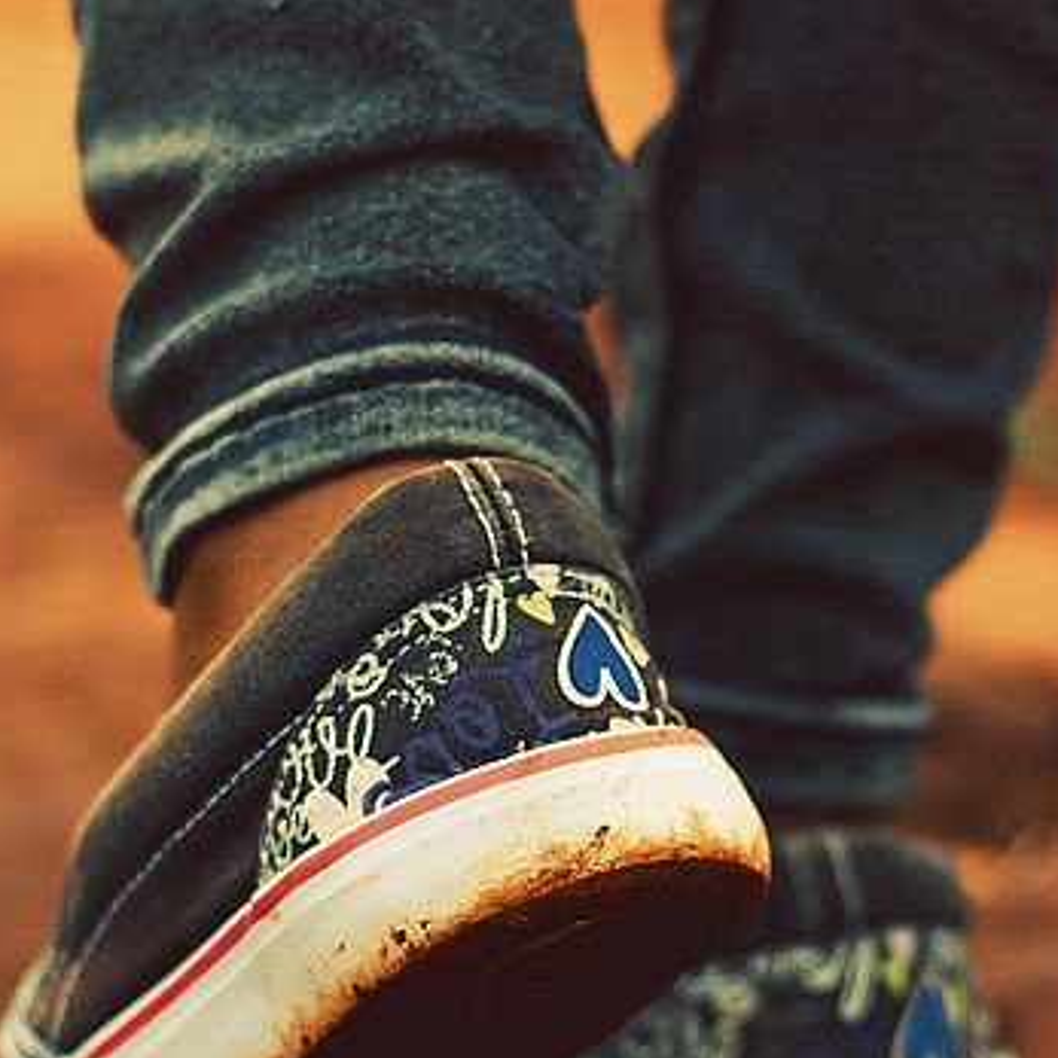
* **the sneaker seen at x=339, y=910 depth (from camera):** 77.0 cm.
